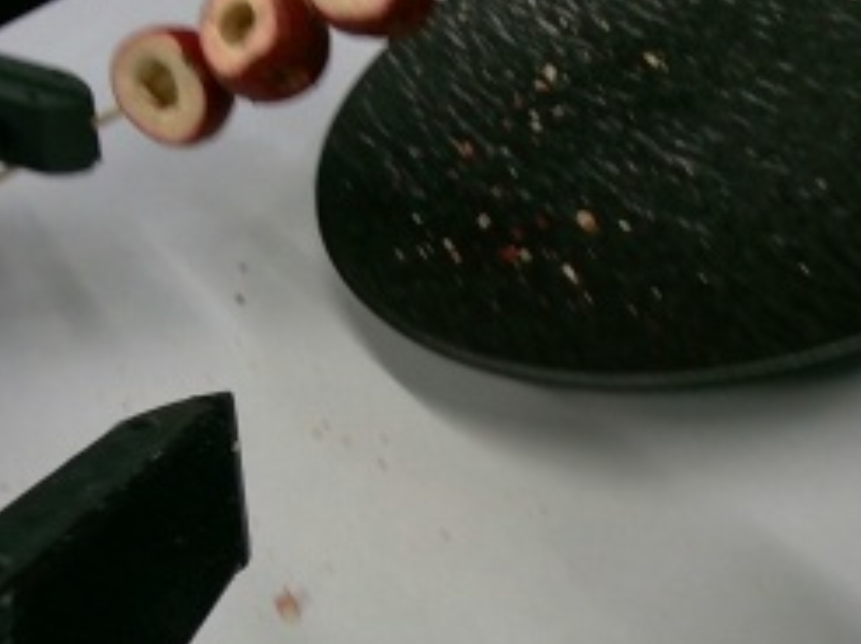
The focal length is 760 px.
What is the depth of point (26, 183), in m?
0.32
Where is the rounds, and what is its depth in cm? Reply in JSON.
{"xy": [267, 26], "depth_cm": 17.4}
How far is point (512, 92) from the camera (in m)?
0.24
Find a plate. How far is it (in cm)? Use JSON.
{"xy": [747, 155], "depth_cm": 19.9}
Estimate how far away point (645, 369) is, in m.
0.15
